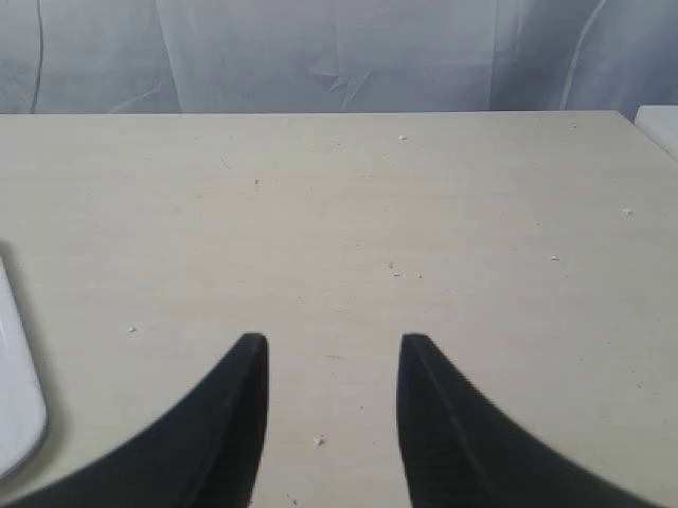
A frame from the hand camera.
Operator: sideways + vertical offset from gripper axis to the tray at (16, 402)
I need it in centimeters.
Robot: left 18.6 cm; down 13.0 cm
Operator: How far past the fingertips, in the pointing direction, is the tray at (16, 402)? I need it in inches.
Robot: 6.1 in
